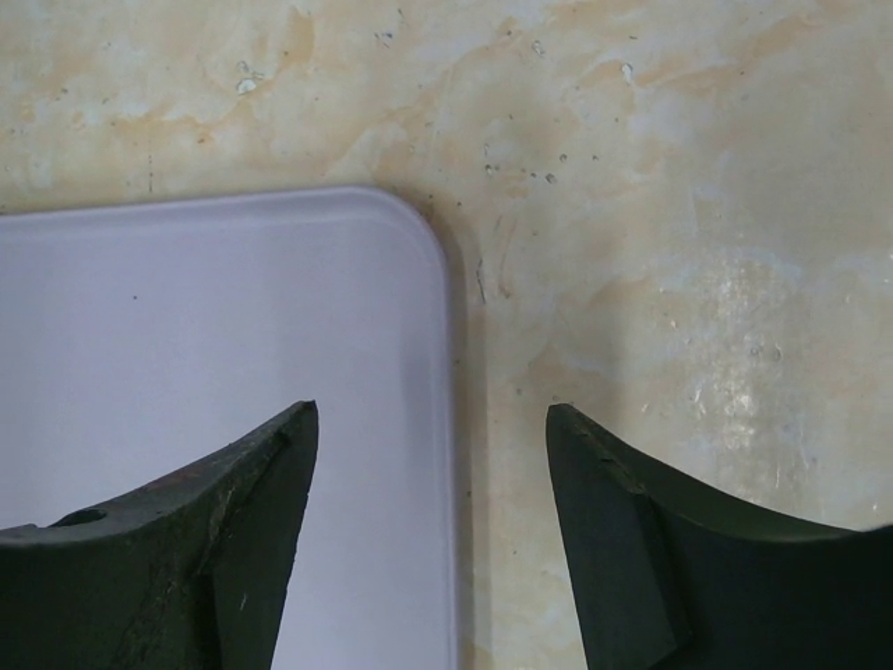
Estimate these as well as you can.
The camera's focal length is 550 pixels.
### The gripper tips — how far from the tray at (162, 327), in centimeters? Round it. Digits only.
14

